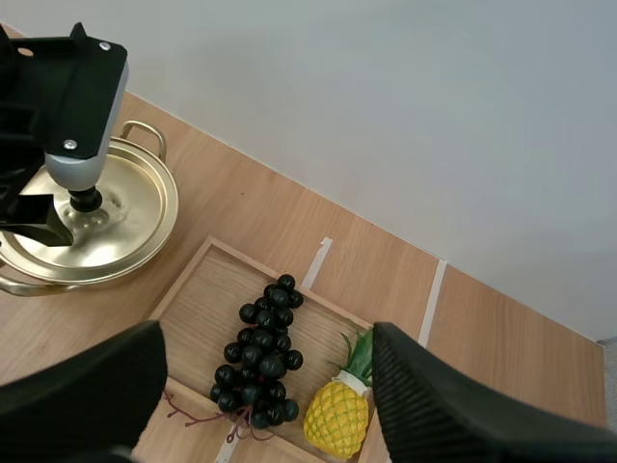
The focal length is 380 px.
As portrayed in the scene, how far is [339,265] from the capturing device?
49.2cm

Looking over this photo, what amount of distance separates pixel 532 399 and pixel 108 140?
1.801 feet

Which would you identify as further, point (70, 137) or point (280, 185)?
point (280, 185)

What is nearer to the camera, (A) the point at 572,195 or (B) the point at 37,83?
(B) the point at 37,83

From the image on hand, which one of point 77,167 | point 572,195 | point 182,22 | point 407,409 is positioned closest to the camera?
point 407,409

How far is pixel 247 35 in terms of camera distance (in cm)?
38.6

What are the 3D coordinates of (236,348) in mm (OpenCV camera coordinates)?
(-74, 113, 373)

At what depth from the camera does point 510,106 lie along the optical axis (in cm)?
33.4

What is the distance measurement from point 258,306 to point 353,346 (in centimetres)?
12.3

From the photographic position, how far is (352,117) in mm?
412

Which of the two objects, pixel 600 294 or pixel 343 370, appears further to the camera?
pixel 600 294

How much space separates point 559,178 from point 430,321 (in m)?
0.227

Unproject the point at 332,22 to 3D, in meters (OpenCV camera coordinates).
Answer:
(0.019, -0.195, 0.340)

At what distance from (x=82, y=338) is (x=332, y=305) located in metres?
0.266

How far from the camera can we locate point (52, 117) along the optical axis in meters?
0.218

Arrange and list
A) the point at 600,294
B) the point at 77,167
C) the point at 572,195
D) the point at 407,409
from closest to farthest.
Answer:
the point at 407,409, the point at 77,167, the point at 572,195, the point at 600,294

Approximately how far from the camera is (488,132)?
14.22 inches

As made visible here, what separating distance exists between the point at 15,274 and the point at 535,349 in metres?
0.640

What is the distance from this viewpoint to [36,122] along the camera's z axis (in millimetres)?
202

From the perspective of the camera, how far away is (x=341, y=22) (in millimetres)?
336

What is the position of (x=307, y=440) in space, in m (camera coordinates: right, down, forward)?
(-0.004, 0.207, 0.375)

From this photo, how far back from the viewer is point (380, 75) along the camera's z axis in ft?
1.184

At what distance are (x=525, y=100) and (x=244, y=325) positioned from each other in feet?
1.160
